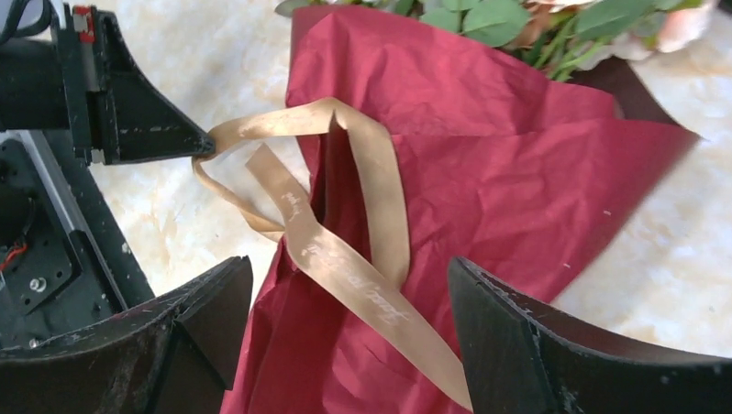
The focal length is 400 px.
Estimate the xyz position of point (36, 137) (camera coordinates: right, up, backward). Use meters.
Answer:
(-0.370, 0.078, -0.432)

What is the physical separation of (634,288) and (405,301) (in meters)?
0.16

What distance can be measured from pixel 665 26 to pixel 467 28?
0.449ft

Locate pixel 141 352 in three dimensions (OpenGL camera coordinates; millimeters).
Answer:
(-42, -27, -72)

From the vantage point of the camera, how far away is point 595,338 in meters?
0.08

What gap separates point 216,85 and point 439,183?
26.3 centimetres

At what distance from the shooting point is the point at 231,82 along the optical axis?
39.1 cm

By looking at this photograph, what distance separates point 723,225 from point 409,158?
0.701 ft

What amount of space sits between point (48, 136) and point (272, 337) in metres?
0.39

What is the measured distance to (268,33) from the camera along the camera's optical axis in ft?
1.30

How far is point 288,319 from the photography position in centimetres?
26.0

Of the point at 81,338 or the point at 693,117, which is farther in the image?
the point at 693,117

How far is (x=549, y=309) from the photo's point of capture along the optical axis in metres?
0.10

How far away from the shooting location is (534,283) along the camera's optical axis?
21.0cm

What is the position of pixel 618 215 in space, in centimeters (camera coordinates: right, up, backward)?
(13.5, -0.5, -21.4)

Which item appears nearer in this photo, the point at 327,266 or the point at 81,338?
the point at 81,338

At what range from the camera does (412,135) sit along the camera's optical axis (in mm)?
269

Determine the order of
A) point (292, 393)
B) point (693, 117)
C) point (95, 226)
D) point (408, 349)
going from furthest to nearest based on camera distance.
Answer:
point (95, 226) > point (693, 117) > point (292, 393) > point (408, 349)

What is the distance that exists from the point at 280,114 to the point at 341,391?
0.20 meters

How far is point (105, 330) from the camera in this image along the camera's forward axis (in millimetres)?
78

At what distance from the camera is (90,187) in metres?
0.41

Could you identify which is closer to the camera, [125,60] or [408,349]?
[408,349]

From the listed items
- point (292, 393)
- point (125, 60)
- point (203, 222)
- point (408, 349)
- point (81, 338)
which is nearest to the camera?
point (81, 338)
